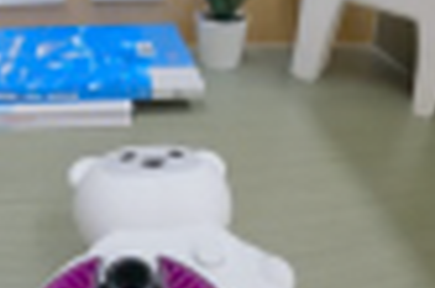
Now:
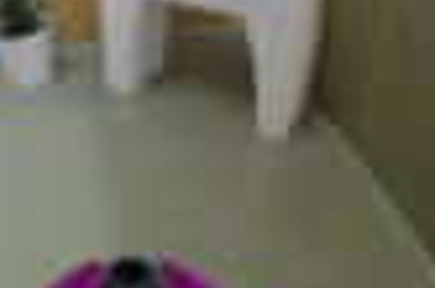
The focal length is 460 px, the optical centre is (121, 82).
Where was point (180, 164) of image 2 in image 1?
[368, 128]
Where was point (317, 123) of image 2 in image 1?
out of view
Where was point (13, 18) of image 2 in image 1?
[226, 3]
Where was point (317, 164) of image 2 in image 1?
out of view
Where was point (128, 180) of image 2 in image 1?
[337, 134]
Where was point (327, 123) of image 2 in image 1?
out of view
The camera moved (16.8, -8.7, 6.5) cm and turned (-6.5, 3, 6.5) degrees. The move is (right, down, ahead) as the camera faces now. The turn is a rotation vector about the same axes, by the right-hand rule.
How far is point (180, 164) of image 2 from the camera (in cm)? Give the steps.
Match in image 1: (368, 128)
Lens distortion: too large to triangulate
Depth by eye: about 33.2 cm
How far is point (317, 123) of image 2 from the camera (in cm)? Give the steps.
Match in image 1: out of view, so can't triangulate
Depth by eye: about 35.6 cm
